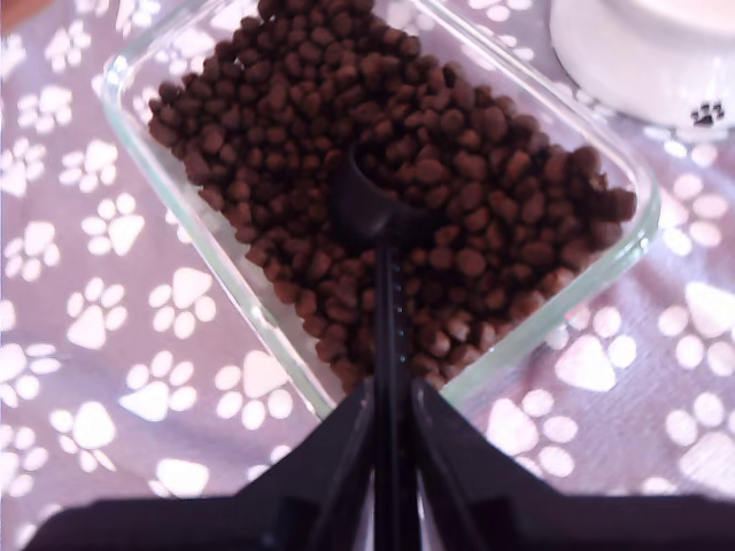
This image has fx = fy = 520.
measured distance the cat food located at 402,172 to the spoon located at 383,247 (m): 0.03
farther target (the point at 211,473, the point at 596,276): point at 211,473
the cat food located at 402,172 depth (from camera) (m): 0.18
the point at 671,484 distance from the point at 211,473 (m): 0.16
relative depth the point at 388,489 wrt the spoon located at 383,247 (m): -0.08
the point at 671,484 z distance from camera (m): 0.17
